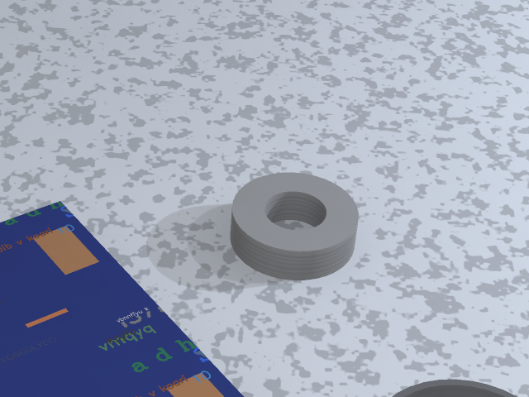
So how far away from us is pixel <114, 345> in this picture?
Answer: Approximately 658 millimeters
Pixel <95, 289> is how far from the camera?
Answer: Approximately 688 millimeters
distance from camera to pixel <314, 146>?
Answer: Approximately 820 millimeters
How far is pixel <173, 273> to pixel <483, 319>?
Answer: Approximately 155 millimeters
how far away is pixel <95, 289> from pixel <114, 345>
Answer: Approximately 39 millimeters
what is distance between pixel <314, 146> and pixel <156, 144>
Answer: Approximately 89 millimeters
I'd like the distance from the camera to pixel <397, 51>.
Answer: Approximately 907 millimeters
